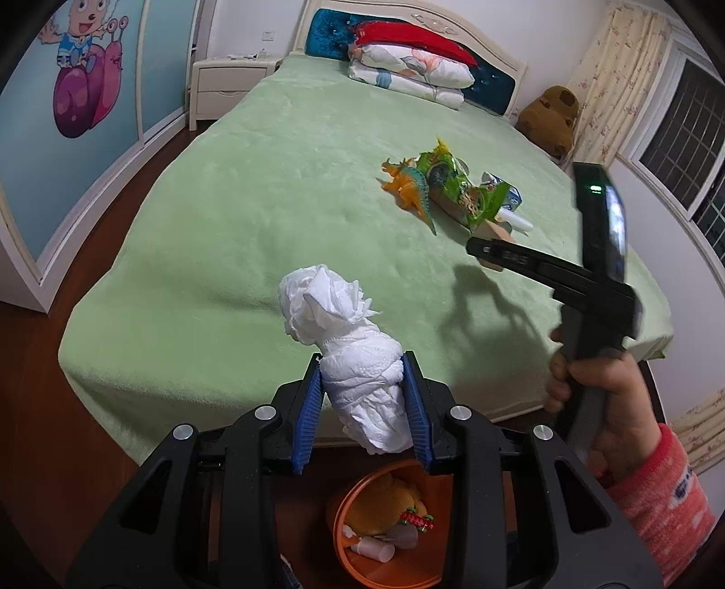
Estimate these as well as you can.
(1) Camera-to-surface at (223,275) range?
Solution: About 21.2 centimetres.
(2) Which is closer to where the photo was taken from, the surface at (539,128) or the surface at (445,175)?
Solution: The surface at (445,175).
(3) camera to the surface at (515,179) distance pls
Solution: About 63.5 centimetres.
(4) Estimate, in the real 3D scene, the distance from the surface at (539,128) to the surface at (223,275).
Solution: About 245.4 centimetres.
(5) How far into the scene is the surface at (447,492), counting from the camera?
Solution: About 40.3 centimetres.
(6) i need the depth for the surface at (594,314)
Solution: About 12.9 centimetres.
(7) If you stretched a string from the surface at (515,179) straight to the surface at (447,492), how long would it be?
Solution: About 76.2 centimetres.
